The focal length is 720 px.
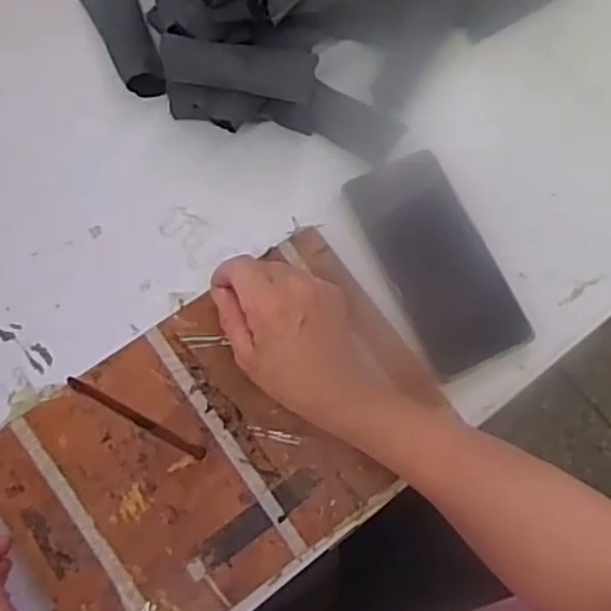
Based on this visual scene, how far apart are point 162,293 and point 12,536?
0.185 metres

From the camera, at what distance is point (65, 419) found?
0.490 m

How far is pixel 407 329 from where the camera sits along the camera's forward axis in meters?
0.510

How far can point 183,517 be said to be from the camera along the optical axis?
47.0 cm

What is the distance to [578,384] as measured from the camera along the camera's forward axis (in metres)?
1.312

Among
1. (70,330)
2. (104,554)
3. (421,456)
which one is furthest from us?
(70,330)

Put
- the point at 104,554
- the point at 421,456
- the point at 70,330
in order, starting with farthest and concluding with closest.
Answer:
the point at 70,330 → the point at 104,554 → the point at 421,456

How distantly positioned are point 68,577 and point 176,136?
1.039ft

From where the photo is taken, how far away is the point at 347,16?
0.553m

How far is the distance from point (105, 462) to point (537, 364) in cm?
30.1

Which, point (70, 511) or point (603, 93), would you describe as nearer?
point (70, 511)

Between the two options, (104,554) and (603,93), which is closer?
(104,554)

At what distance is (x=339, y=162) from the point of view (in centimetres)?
55.2

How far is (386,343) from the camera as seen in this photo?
507 millimetres

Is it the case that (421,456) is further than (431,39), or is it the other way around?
(431,39)

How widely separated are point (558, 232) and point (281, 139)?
22.2 centimetres

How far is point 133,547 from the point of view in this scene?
465 millimetres

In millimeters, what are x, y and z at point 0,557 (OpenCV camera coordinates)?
(-191, 158, 467)

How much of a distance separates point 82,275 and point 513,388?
0.319 meters

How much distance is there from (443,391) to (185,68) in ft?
0.947

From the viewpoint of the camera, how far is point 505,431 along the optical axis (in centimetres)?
127.3

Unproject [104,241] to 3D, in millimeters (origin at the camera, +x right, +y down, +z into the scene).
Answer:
(-147, -47, 542)

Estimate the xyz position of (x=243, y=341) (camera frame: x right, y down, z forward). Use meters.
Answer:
(-0.038, 0.023, 0.453)
